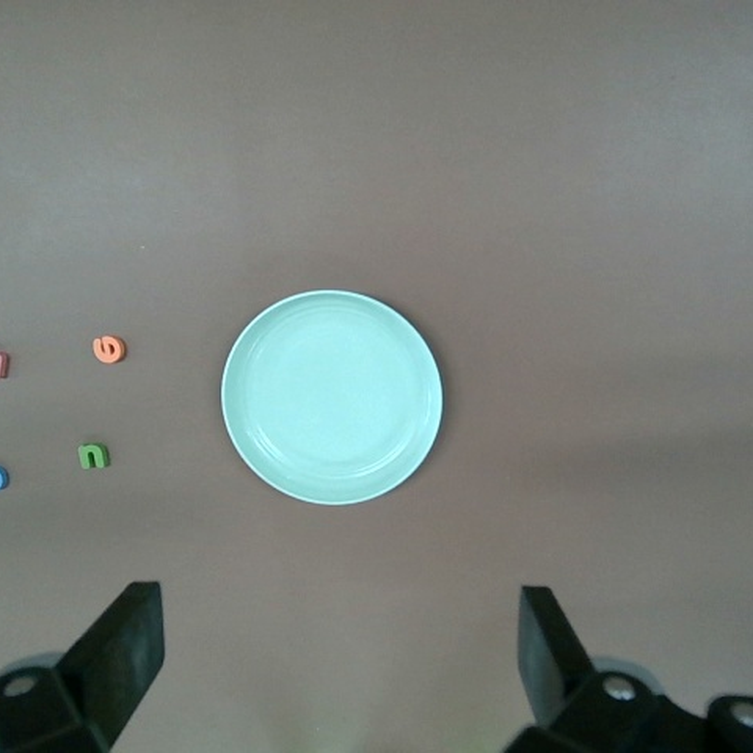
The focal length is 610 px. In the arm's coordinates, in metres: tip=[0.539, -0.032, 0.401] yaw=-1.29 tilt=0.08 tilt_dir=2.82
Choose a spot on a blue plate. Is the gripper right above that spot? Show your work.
Blue plate: pixel (331, 385)
Spot straight below the gripper: (390, 365)
Error right in the picture ≈ -0.054 m
Error up in the picture ≈ -0.019 m
Picture right, in the arm's axes = (cos(yaw), sin(yaw)) = (cos(-1.29), sin(-1.29)) = (0.277, -0.961)
Picture up, in the arm's axes = (-sin(yaw), cos(yaw)) = (0.961, 0.277)
Move = error right * picture right + error up * picture up = -0.054 * (0.277, -0.961) + (-0.019) * (0.961, 0.277) = (-0.033, 0.047) m
Target = tip + move = (0.539, -0.032) + (-0.033, 0.047) = (0.506, 0.015) m
Length of the move = sqrt((-0.033)^2 + 0.047^2) = 0.057 m
Lined up (within 0.02 m)? 0.057 >= 0.02, so no
